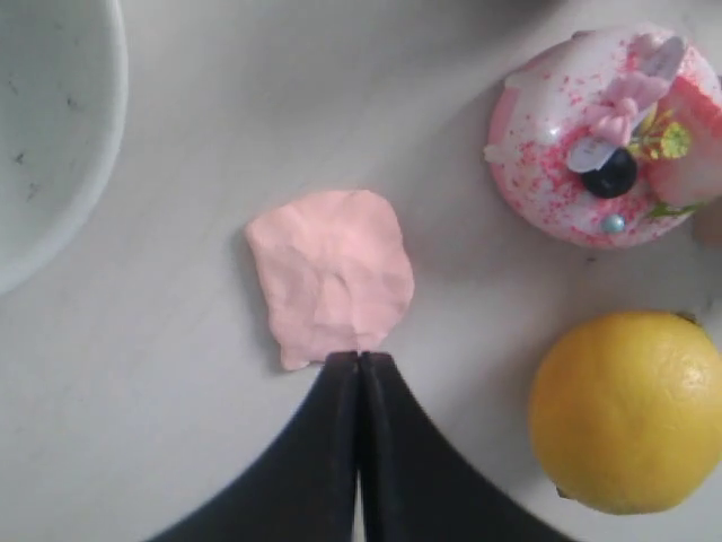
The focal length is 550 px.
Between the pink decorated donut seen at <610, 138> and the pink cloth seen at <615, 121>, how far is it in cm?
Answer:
Approx. 0.5 centimetres.
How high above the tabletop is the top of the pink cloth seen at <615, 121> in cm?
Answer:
Approx. 4.9 centimetres.
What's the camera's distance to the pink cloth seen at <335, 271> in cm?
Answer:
Approx. 19.4 centimetres.
